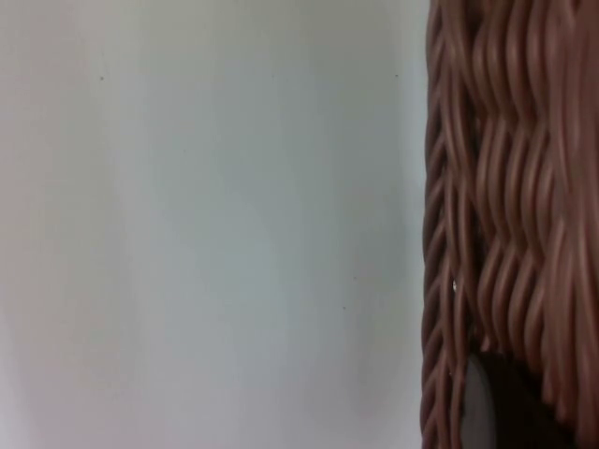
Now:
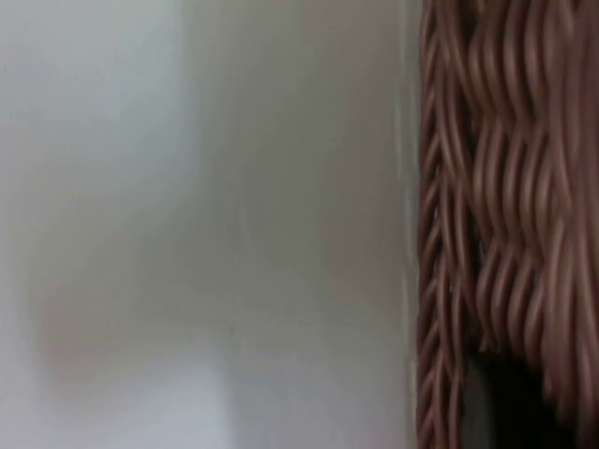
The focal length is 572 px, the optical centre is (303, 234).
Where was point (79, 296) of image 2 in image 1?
out of view
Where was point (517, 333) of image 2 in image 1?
on the gripper
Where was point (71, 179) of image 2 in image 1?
out of view
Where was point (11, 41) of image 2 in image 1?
out of view
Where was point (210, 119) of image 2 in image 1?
out of view
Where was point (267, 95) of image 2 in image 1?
out of view
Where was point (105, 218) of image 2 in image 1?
out of view
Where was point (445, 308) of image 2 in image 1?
moved
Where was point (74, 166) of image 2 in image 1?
out of view
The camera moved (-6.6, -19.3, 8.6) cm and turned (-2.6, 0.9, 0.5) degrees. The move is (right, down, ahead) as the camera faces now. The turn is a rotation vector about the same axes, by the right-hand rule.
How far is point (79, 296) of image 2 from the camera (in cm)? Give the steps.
Match in image 1: out of view, so can't triangulate
Estimated depth ~ 11.4 cm
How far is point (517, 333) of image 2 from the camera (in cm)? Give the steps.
Match in image 1: it moves with the camera, so can't triangulate
Estimated depth ~ 10.7 cm
